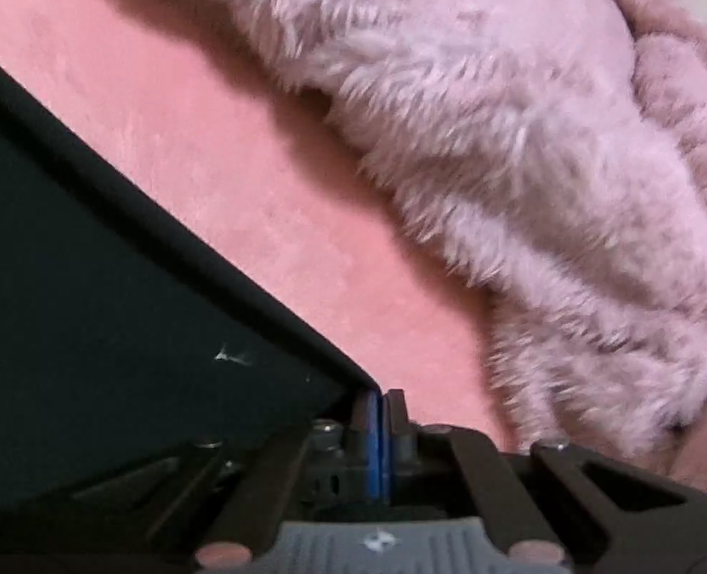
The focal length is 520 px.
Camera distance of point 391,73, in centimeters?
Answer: 19.6
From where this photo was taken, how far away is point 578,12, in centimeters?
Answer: 55.9
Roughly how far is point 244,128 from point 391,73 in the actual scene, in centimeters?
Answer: 6.8
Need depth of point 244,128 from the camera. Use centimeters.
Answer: 21.8
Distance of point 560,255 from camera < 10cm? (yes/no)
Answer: no
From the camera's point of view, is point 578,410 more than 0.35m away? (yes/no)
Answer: no
